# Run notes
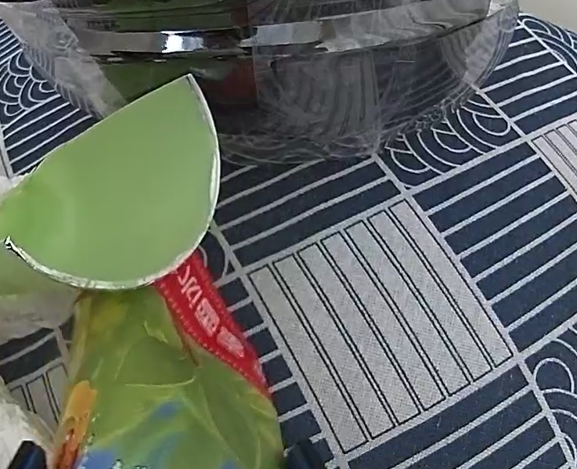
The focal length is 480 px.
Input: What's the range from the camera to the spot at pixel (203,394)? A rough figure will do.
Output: about 4 in
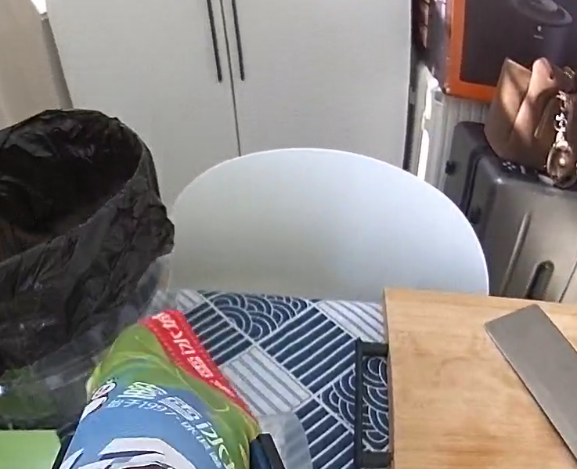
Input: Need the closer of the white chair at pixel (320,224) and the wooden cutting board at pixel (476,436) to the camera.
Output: the wooden cutting board
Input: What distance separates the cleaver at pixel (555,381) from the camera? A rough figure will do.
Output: about 15 in
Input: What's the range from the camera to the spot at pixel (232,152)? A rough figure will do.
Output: about 57 in
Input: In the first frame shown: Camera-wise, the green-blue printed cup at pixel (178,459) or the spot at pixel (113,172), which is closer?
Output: the green-blue printed cup at pixel (178,459)
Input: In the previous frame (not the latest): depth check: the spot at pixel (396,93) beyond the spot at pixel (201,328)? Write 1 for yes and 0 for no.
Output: 1
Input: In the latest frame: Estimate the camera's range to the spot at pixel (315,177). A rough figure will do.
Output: about 23 in
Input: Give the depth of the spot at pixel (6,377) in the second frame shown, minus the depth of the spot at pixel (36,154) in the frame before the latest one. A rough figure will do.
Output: 2 in
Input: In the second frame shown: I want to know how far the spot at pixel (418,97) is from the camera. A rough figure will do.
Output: about 51 in
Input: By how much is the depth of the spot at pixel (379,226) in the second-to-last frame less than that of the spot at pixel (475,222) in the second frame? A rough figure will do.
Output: 32 in
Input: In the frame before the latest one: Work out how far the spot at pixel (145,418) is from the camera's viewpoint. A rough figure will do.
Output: about 4 in
